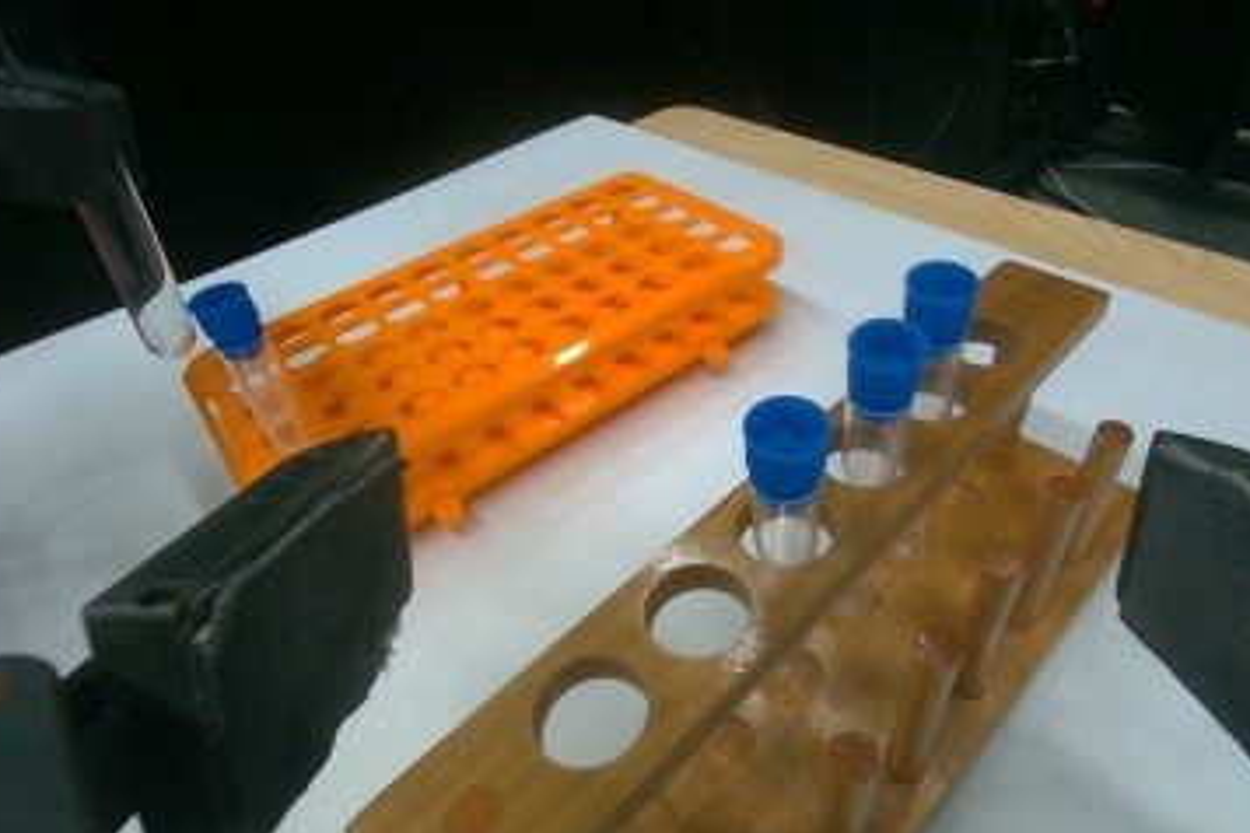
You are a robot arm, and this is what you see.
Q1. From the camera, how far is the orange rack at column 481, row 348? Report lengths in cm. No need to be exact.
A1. 31 centimetres

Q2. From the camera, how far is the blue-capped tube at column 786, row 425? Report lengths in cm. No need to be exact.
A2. 15 centimetres

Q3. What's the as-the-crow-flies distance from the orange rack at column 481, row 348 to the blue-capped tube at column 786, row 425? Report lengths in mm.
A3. 191 millimetres

